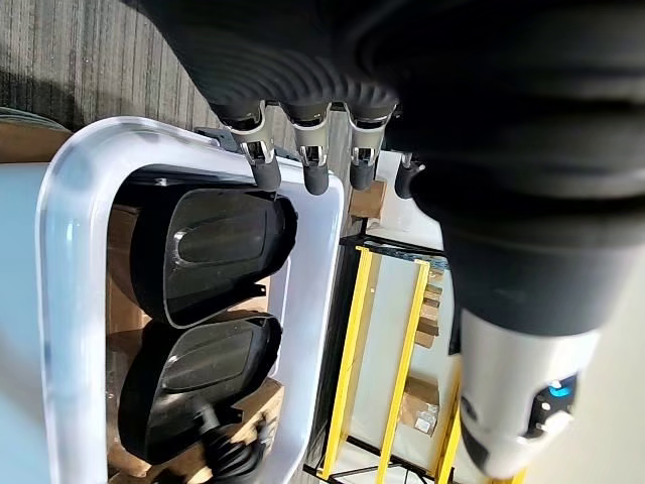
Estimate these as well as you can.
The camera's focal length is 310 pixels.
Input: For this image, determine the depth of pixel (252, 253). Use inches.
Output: Roughly 15.6 inches.
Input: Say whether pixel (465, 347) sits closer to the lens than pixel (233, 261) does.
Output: Yep.
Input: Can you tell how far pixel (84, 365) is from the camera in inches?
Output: Roughly 6.7 inches.
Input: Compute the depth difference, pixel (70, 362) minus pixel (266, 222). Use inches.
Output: Roughly -9.5 inches.
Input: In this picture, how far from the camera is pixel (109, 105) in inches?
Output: Roughly 22.5 inches.
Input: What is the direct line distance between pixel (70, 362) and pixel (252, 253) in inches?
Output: Roughly 9.5 inches.
